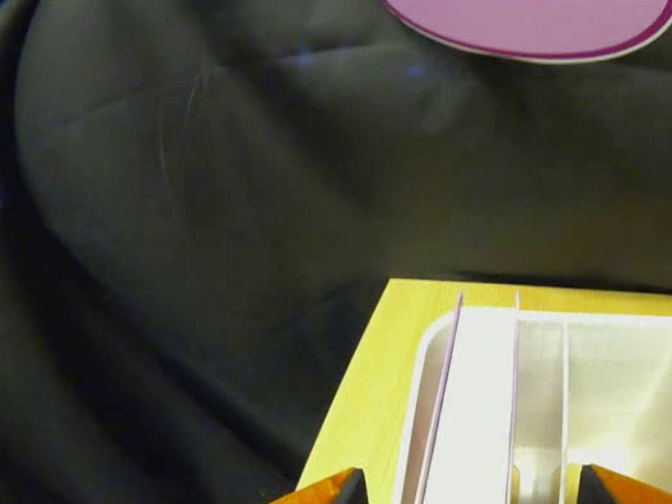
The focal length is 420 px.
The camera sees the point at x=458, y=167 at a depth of 29 cm.
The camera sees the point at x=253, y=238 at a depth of 38 cm.
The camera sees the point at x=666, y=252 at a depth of 27 cm.
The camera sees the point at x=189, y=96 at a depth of 30 cm.
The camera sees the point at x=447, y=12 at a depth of 21 cm.
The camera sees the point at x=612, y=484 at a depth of 9 cm.
